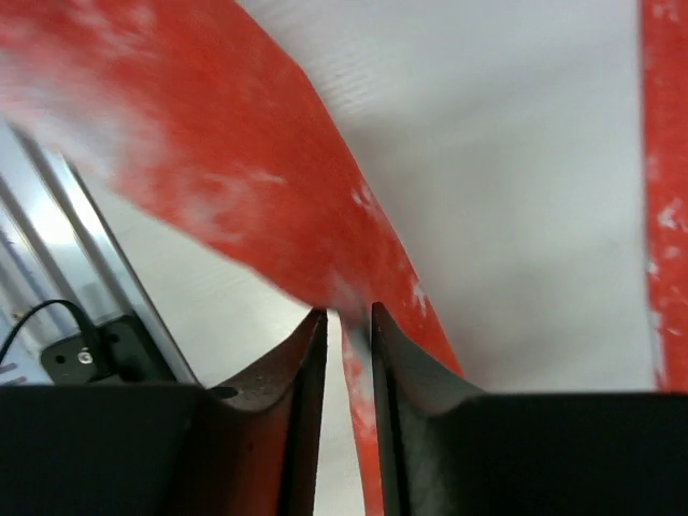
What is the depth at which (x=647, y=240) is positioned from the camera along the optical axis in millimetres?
249

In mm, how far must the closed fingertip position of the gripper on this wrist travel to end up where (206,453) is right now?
108

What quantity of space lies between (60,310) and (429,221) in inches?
9.34

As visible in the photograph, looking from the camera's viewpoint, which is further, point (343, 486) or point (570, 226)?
point (343, 486)

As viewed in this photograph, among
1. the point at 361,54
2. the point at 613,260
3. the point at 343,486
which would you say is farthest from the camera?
the point at 343,486

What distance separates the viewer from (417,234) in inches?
9.96

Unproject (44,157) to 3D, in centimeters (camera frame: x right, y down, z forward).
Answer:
(-17.6, -5.9, 24.0)

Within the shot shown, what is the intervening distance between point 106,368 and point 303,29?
0.777ft

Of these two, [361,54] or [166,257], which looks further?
[166,257]

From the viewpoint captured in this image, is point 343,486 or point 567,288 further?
point 343,486

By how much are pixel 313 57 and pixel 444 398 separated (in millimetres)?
207

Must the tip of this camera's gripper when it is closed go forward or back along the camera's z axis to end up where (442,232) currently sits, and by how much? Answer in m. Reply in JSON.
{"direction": "forward", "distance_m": 0.103}

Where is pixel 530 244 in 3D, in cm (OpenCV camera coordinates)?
(10.9, -0.9, 25.3)

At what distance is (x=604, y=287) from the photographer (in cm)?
26.1

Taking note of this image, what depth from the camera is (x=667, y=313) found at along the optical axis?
0.259 meters

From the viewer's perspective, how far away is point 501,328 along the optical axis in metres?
0.270

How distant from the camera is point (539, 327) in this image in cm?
26.9

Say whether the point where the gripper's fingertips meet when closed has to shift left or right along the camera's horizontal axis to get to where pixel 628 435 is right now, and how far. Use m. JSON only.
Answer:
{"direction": "right", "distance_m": 0.023}

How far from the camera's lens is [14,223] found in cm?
25.0

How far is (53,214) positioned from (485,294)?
0.267 metres

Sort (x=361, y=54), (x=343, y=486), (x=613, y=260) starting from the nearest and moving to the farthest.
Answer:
1. (x=361, y=54)
2. (x=613, y=260)
3. (x=343, y=486)

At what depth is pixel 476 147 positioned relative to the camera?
0.238 m

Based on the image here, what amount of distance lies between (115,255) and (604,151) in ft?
0.970

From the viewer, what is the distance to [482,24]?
21.9cm

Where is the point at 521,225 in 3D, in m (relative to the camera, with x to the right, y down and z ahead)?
(0.102, -0.021, 0.250)

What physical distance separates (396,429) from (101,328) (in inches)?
9.78

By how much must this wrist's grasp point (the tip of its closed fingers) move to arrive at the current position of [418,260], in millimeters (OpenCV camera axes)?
(44, -18, 108)
